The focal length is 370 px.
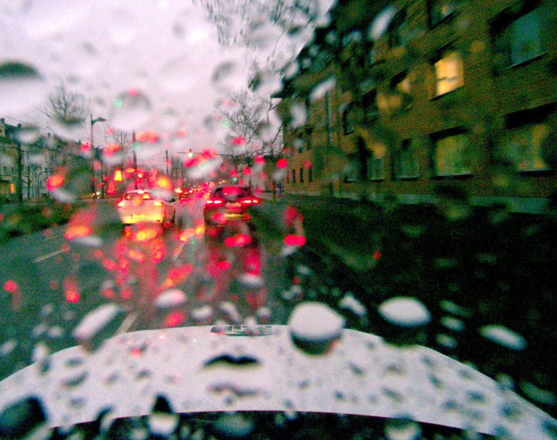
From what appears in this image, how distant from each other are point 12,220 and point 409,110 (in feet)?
63.9

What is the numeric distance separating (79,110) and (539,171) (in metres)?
21.3

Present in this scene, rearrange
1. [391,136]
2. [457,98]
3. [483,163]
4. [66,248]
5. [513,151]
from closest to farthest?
[66,248] → [513,151] → [483,163] → [457,98] → [391,136]

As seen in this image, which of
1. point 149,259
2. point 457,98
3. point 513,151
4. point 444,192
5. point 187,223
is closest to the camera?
point 187,223

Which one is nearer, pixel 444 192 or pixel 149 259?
pixel 149 259

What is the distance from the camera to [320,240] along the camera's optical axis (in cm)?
939

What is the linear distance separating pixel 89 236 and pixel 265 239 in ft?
19.1

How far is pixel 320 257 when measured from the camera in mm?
8012

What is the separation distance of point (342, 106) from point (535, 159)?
15353 mm

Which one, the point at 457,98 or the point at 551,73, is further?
the point at 457,98

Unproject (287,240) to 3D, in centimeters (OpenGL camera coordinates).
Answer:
(19, -56, -1116)

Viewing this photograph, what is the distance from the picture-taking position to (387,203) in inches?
868

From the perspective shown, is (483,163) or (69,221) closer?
(483,163)

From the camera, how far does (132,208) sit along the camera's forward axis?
12414 millimetres

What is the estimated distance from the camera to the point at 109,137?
1286 inches

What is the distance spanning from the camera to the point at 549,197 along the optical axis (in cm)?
1226

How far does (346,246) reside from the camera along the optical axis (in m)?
8.34

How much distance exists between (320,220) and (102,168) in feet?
201

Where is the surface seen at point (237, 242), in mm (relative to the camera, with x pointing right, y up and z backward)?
(-1328, -664, -11458)

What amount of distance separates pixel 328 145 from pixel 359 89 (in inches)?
935

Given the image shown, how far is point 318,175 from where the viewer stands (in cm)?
3584

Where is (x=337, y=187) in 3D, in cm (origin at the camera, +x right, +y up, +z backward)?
(456, 267, -3072)

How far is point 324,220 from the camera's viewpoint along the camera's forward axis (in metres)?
13.8
